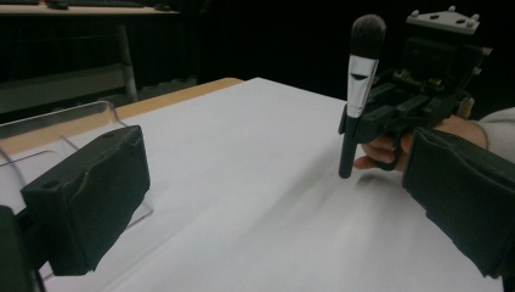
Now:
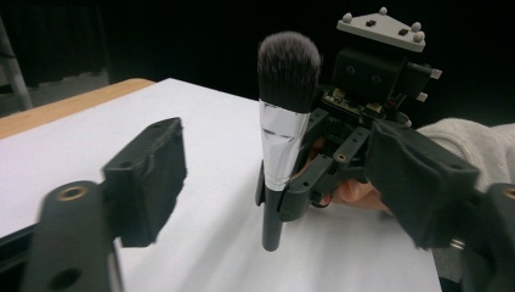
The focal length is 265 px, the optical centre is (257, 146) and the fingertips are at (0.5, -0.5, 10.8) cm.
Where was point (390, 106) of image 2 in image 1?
[449, 81]
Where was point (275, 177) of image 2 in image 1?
[354, 106]
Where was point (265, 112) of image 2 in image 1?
[352, 63]
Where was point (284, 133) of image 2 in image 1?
[363, 73]
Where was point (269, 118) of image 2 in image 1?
[354, 66]
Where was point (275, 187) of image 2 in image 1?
[353, 115]
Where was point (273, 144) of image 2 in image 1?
[356, 82]
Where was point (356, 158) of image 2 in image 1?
[415, 113]
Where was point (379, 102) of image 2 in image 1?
[439, 77]
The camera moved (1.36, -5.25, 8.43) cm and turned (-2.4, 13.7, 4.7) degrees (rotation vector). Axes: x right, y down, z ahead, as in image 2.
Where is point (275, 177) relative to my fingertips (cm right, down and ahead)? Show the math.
Same point in image 1: (354, 106)
Lens distortion: small
Without the rotation = (354, 106) rotated by (2.4, -13.7, -4.7) degrees = (283, 92)
Shift in y = 92 - 177 = -85 px
Pixels from centre = 92 - 146 = -54 px
Depth = (focal length * move down - pixels from centre * move ahead) / shift = (265 * (-5.25) - (-54) * 8.43) / (-85) = (-1391.25 - (-455.22)) / (-85) = -936.03 / (-85) = 11.0 cm
Right of the camera = (x - centre x) * depth / focal length = (275 - 257) * 11.0 / 265 = 0.7 cm
Down from the camera = (y - centre y) * depth / focal length = (177 - 146) * 11.0 / 265 = 1.3 cm
From the fingertips = (right, down, depth) - fingertips = (0.7, 1.3, 11.0) - (0.5, -0.5, 10.8) = (0.2, 1.8, 0.2) cm
Would the fingertips close on that exact spot? maybe
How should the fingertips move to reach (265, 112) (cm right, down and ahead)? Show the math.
Same point in image 1: (352, 63)
Lens distortion: small
Without the rotation = (352, 63) rotated by (2.4, -13.7, -4.7) degrees = (279, 50)
Shift in y = 50 - 112 = -62 px
Pixels from centre = 50 - 146 = -96 px
Depth = (focal length * move down - pixels from centre * move ahead) / shift = (265 * (-5.25) - (-96) * 8.43) / (-62) = (-1391.25 - (-809.28)) / (-62) = -581.97 / (-62) = 9.4 cm
Right of the camera = (x - centre x) * depth / focal length = (265 - 257) * 9.4 / 265 = 0.3 cm
Down from the camera = (y - centre y) * depth / focal length = (112 - 146) * 9.4 / 265 = -1.2 cm
From the fingertips = (right, down, depth) - fingertips = (0.3, -1.2, 9.4) - (0.5, -0.5, 10.8) = (-0.2, -0.7, -1.4) cm
Would the fingertips close on that exact spot? maybe
